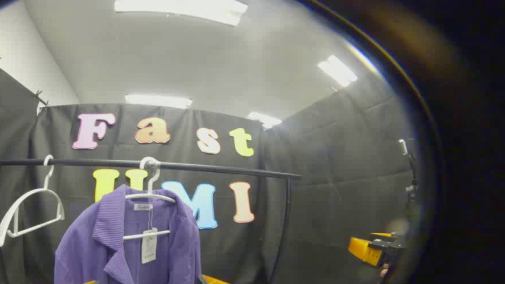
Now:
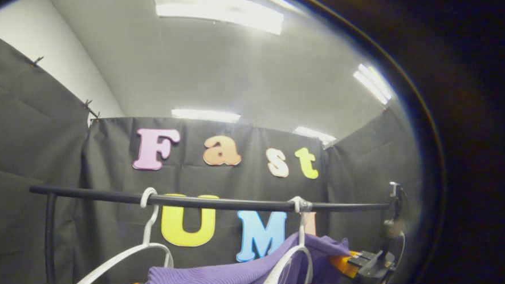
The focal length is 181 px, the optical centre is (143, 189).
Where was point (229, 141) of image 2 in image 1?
[161, 122]
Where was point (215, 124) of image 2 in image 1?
[150, 107]
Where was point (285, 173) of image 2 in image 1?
[216, 150]
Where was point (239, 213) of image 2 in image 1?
[163, 185]
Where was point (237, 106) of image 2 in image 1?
[183, 92]
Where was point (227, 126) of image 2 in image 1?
[161, 109]
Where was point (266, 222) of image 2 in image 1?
[192, 194]
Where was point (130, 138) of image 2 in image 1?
[71, 122]
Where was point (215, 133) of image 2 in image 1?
[148, 115]
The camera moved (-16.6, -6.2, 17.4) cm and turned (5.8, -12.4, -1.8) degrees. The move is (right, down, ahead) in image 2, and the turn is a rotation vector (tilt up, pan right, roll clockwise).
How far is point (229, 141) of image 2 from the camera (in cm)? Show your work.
Match in image 1: (161, 122)
Lens distortion: too large to triangulate
Depth by eye ≈ 112.3 cm
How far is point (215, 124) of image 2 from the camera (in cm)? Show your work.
Match in image 1: (150, 107)
Lens distortion: too large to triangulate
Depth by eye ≈ 119.9 cm
